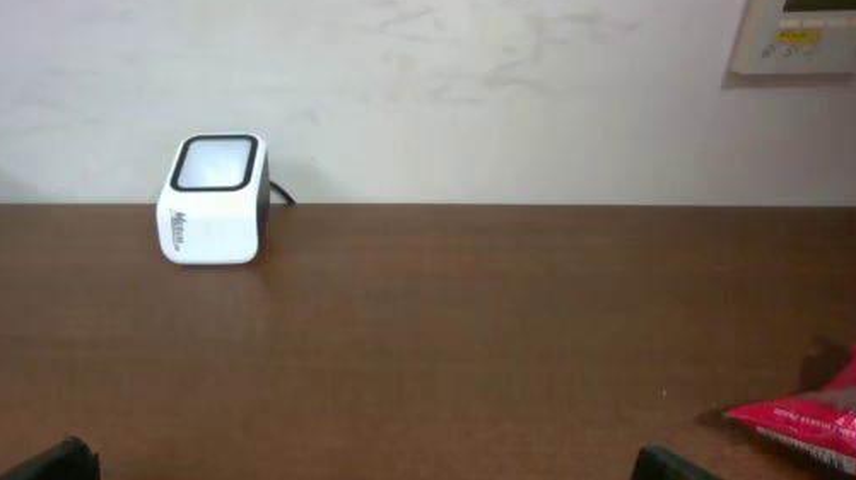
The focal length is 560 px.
jaw tips to the red snack bag at (846, 422) forward along the gripper's pointing direction (inches) ... 5.7
the red snack bag at (846, 422) side relative to gripper (left/right) ... right
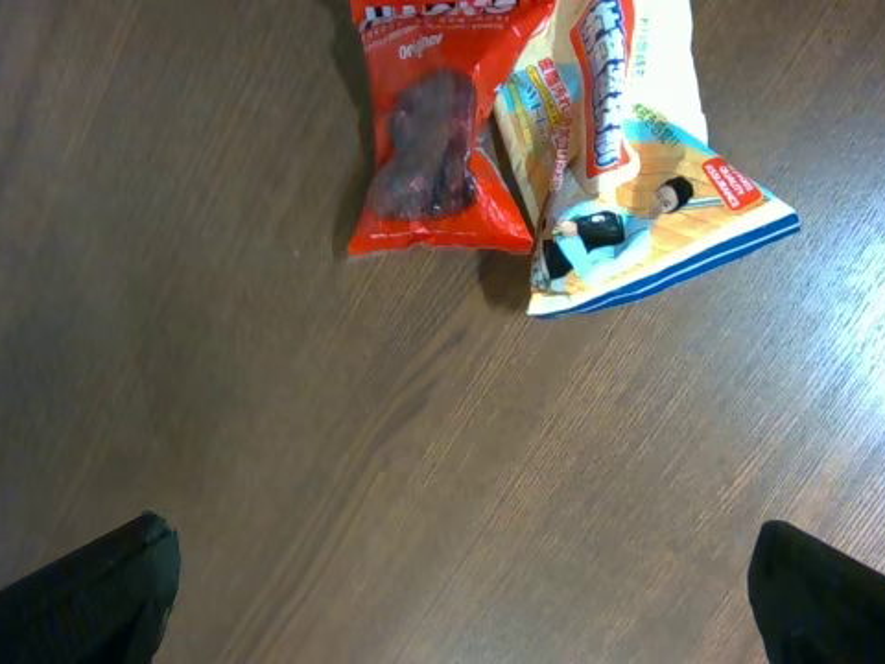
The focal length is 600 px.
jaw tips to the packet at (648, 213) forward along the gripper's pointing direction (inches) ... 8.5
the red snack bag at (443, 47) side relative to gripper (left/right) ... left
